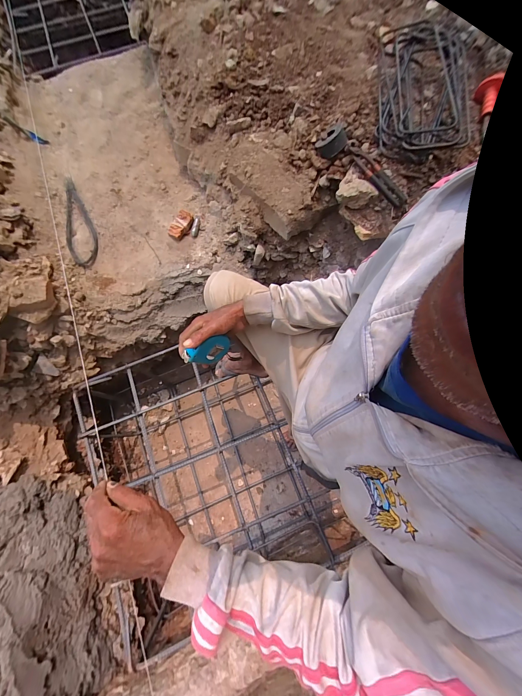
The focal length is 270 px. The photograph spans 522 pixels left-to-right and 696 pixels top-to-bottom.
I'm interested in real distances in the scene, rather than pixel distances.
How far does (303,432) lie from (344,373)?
23.5 centimetres

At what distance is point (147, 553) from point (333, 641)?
21.7cm

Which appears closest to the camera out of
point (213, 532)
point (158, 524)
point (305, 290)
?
point (158, 524)

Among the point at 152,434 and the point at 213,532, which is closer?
the point at 213,532

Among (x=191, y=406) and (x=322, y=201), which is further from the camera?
(x=191, y=406)

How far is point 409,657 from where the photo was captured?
0.22m

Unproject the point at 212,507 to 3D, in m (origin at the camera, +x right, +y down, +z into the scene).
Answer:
(-0.242, 0.788, 1.325)

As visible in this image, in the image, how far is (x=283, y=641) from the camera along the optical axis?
0.28m

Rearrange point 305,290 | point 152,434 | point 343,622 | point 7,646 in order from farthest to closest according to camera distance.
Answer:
point 152,434 → point 7,646 → point 305,290 → point 343,622

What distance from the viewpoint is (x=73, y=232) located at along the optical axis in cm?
100.7

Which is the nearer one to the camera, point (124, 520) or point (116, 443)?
point (124, 520)

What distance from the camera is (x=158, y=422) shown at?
1440 millimetres

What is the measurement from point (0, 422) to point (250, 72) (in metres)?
1.49

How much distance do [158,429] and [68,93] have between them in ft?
5.56

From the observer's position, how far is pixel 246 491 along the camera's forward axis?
1345 mm

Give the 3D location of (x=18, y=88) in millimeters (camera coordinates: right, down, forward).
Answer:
(-1101, -1174, 1181)

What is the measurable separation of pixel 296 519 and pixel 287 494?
11.3cm

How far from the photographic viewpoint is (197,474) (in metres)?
1.37

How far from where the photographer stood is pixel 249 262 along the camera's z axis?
41.95 inches

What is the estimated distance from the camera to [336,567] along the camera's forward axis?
32.87 inches

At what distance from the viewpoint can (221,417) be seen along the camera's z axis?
1465 mm

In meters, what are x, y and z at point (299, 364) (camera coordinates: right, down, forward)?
(0.086, 0.037, 0.605)

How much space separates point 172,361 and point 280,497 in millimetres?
880
